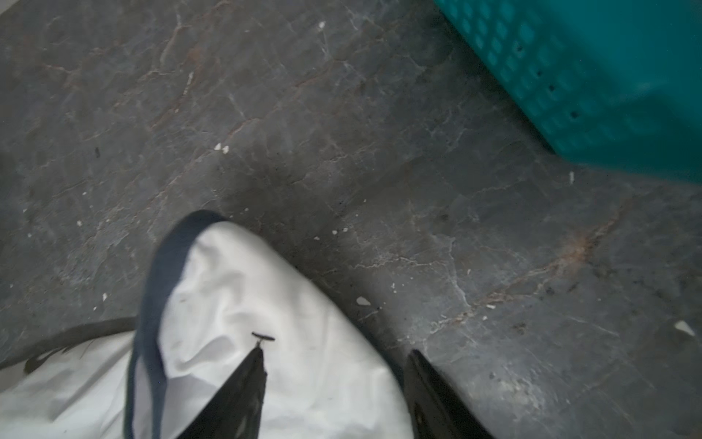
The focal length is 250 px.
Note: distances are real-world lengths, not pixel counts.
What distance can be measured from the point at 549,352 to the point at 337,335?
11.9cm

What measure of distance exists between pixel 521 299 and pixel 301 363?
136 mm

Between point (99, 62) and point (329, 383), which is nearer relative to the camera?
point (329, 383)

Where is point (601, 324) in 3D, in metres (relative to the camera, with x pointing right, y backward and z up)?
(0.139, -0.130, -0.052)

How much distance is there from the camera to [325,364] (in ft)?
0.51

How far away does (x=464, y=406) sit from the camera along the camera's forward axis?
64 mm

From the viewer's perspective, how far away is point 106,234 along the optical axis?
0.713 ft

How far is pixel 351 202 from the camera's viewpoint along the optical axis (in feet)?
0.53

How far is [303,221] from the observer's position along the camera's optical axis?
171 mm

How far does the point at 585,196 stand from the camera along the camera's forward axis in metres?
0.13

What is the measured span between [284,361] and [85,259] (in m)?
0.21

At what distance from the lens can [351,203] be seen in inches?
6.40

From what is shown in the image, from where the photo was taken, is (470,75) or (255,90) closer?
(470,75)

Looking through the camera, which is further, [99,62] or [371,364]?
[99,62]

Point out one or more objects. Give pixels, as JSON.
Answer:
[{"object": "teal basket", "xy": [608, 76]}]

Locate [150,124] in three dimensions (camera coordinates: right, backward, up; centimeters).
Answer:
(-15.7, -20.4, 7.3)

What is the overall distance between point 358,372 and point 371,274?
0.06 meters

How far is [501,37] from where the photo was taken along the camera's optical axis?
10.2 cm
